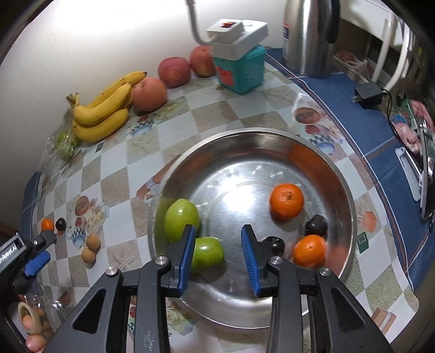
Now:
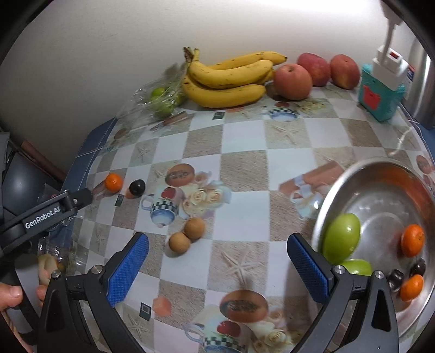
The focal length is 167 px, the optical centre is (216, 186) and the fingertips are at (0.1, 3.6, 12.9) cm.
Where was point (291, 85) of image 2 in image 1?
[143, 100]
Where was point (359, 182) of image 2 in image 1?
[199, 165]
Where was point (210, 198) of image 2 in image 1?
[98, 217]
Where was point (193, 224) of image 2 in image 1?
[89, 240]
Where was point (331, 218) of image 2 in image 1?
[166, 207]
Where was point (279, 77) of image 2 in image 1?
[133, 96]
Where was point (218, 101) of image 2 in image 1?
[97, 134]
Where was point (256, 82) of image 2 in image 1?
[120, 107]
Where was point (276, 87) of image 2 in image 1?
[136, 105]
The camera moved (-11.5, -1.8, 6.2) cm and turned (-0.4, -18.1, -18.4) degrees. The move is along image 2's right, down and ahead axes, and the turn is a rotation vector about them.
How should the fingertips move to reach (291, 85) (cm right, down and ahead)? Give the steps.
Same point in image 1: (143, 100)
Lens distortion: too large to triangulate
Estimated depth ≈ 21.7 cm
Right of the camera ≈ 12.3 cm
Down from the camera ≈ -16.7 cm
From the fingertips = (right, down, depth) - fingertips = (12.3, -16.7, 21.7) - (0.1, 3.6, 12.9) = (12.2, -20.3, 8.8) cm
Between the fingers? no
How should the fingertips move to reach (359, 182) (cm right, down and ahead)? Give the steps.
Same point in image 1: (199, 165)
Lens distortion: too large to triangulate
Estimated depth ≈ 14.0 cm
Right of the camera ≈ 16.4 cm
Down from the camera ≈ -0.5 cm
From the fingertips = (right, down, depth) - fingertips = (16.4, -0.5, 14.0) - (0.1, 3.6, 12.9) = (16.3, -4.1, 1.1) cm
Between the fingers? no
